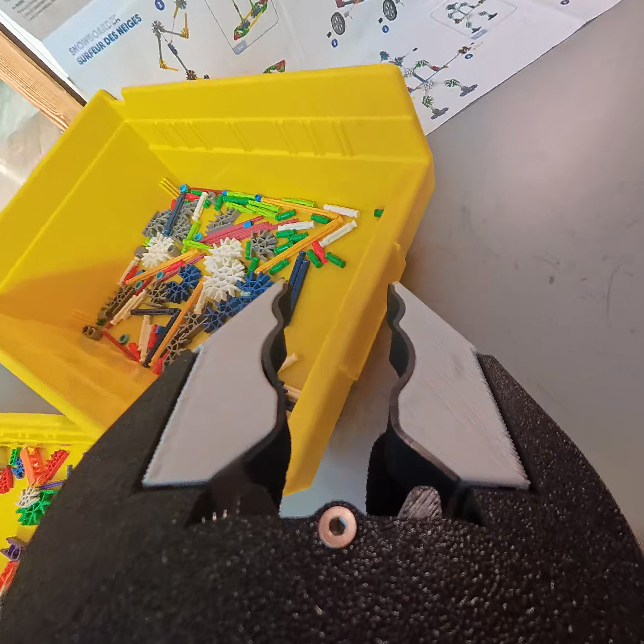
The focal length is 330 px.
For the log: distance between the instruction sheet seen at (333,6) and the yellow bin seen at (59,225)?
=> Roughly 319 mm.
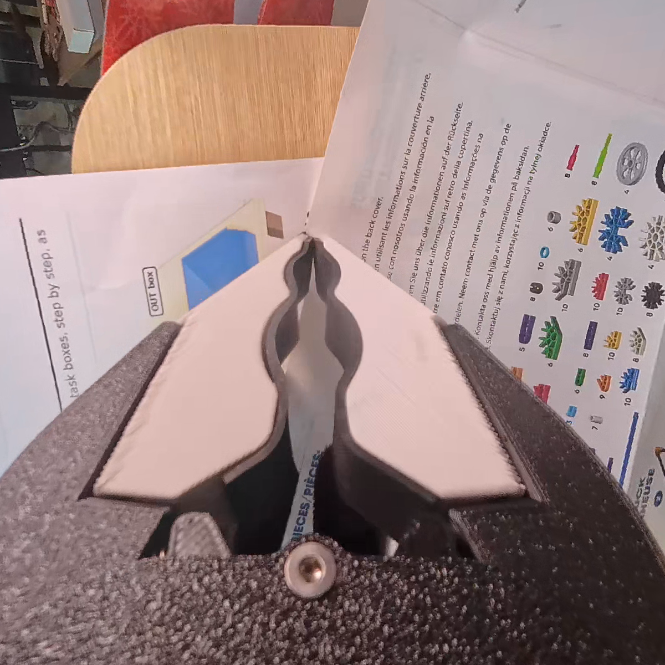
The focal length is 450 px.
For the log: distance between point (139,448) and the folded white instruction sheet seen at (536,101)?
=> Roughly 162 mm.
